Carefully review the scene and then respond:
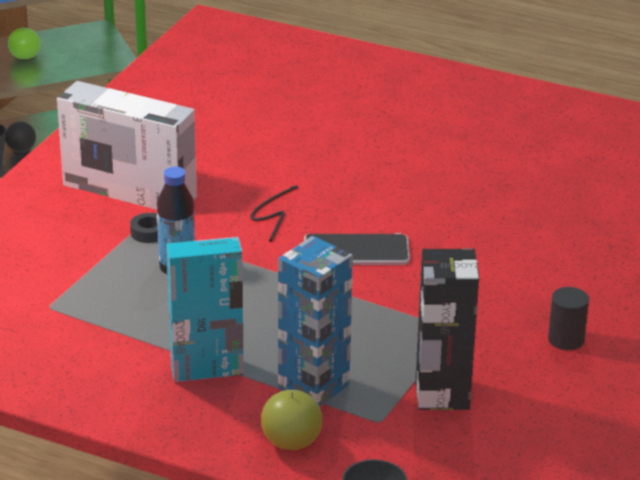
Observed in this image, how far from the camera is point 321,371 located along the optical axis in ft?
8.233

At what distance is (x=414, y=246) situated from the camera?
9.387ft

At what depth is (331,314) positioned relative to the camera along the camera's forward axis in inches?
97.50

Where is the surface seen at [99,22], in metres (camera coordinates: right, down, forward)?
(-0.478, -0.472, 4.194)

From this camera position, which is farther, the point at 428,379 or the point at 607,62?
the point at 607,62

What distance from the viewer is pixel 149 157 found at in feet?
9.475

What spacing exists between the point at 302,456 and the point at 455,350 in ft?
0.783

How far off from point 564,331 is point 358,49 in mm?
907

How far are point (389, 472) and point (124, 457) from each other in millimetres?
343

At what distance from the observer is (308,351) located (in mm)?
2496

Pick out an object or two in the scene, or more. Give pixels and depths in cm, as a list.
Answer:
- box (314, 319): 246.0 cm

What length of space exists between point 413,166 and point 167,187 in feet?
1.608

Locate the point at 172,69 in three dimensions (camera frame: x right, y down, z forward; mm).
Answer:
(-252, -291, 3304)

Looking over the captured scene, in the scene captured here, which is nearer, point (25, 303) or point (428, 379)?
point (428, 379)

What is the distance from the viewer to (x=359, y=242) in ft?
9.362

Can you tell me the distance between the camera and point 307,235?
9.408ft

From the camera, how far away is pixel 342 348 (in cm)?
253.0

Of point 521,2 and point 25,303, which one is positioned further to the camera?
point 521,2
